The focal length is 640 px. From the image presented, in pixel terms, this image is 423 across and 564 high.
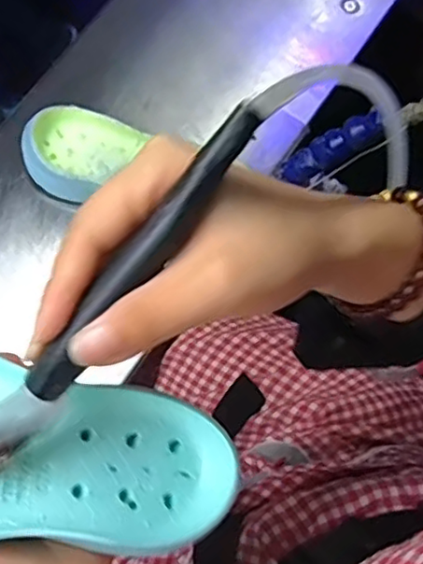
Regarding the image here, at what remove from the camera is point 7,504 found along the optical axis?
0.788ft

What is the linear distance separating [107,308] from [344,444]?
1.147 feet

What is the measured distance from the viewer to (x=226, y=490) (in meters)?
0.262

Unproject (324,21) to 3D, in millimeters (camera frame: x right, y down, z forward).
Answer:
(115, -264, 677)

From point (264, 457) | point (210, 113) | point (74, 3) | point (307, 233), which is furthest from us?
point (74, 3)

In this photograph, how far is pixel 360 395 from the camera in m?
0.520

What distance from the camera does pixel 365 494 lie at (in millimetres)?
398

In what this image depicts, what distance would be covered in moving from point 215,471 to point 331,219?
118 mm

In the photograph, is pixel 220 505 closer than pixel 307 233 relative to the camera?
No

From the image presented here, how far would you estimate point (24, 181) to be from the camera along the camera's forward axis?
0.589 metres

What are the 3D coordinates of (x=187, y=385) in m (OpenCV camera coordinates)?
(-0.023, 0.096, 0.590)

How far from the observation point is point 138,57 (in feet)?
2.114

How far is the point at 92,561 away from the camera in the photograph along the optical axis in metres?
0.258

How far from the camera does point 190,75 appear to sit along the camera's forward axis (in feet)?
2.126

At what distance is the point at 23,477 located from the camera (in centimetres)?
24.8

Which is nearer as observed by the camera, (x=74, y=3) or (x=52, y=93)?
(x=52, y=93)

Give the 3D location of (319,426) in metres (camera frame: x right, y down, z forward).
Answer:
(0.086, 0.115, 0.505)

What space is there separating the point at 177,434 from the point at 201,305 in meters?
0.098

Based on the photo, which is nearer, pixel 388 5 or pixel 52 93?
pixel 52 93

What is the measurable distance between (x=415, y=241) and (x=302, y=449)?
0.952 feet

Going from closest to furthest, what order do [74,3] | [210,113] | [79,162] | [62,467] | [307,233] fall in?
1. [307,233]
2. [62,467]
3. [79,162]
4. [210,113]
5. [74,3]

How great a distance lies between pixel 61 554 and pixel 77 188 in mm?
364

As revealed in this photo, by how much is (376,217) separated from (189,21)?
490 millimetres
